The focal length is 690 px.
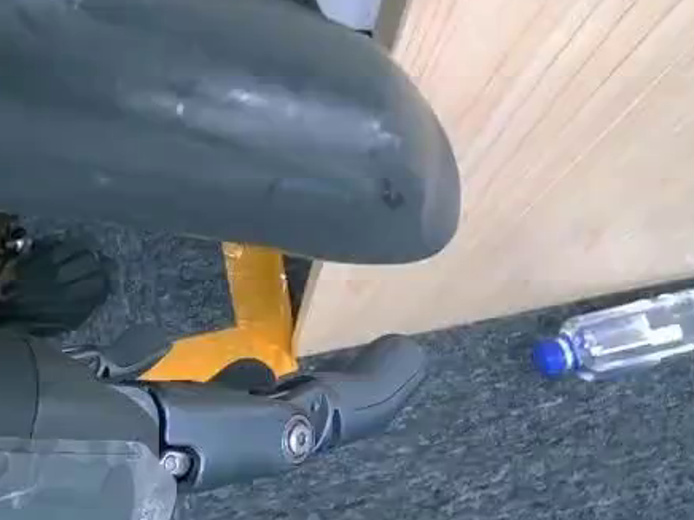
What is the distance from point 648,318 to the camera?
0.711 meters

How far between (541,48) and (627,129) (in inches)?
3.99

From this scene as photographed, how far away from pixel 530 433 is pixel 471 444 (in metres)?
0.058

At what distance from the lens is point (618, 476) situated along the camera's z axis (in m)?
0.695

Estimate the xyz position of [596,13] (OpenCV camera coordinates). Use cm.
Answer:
(6.8, -6.9, 20.1)

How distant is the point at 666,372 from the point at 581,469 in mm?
133

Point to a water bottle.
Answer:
(658, 326)

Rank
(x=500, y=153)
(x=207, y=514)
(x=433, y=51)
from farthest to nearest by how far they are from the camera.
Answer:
1. (x=207, y=514)
2. (x=500, y=153)
3. (x=433, y=51)

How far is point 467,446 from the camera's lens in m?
0.689

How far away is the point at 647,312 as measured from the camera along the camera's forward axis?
71.3 centimetres

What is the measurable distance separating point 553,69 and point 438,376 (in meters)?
0.514

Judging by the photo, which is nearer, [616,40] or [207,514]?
[616,40]

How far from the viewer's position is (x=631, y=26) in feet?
0.700

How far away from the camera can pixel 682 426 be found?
71.8 cm

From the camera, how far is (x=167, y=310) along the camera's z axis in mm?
695

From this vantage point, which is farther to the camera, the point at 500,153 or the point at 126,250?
the point at 126,250

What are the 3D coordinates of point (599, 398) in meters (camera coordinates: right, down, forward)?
(0.241, 0.134, 0.719)

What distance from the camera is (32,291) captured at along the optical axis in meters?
0.665
